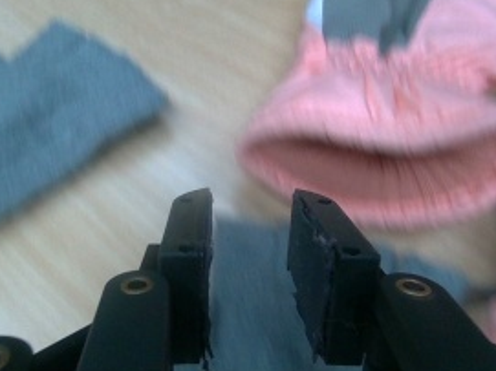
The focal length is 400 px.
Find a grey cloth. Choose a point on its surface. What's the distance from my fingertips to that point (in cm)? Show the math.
Where the fingertips would meet: at (243, 229), depth ≈ 11.2 cm
Grey cloth: at (372, 11), depth ≈ 17.5 cm
Ahead = object depth - fingertip depth = 17.5 - 11.2 = 6.3 cm
Right of the fingertips ≈ 6.2 cm
Down from the fingertips ≈ -9.3 cm
Straight-line distance = √(ahead² + right² + down²) = √(6.3² + 6.2² + (-9.3)²) = 12.8 cm
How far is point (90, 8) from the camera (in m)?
0.23
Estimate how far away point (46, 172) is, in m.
0.17
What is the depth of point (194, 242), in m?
0.08
